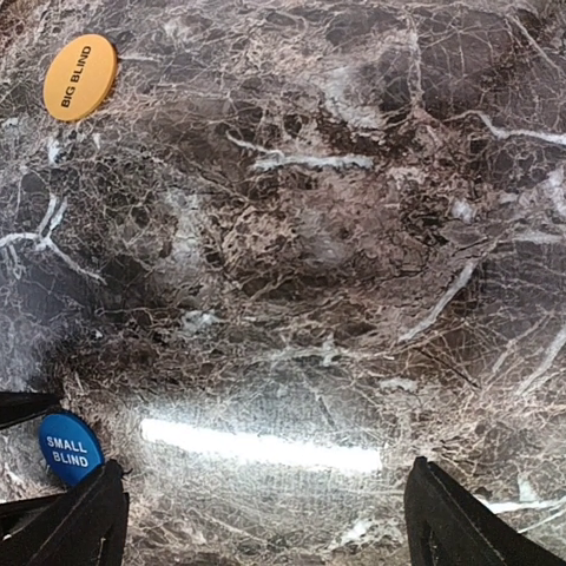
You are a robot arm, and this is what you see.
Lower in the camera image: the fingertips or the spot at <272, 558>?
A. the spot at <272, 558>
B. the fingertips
A. the spot at <272, 558>
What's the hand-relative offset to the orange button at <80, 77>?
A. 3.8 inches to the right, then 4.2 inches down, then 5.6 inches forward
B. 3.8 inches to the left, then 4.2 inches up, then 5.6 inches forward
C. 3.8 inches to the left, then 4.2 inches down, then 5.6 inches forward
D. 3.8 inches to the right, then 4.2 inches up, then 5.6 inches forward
B. 3.8 inches to the left, then 4.2 inches up, then 5.6 inches forward
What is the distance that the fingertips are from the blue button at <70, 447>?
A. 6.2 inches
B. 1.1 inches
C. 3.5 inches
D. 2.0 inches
A. 6.2 inches
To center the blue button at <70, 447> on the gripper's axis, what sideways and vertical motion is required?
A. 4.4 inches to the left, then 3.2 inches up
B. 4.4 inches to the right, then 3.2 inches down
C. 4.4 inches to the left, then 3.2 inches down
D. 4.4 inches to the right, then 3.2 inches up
C. 4.4 inches to the left, then 3.2 inches down
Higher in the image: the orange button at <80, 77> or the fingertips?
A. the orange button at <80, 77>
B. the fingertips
A. the orange button at <80, 77>
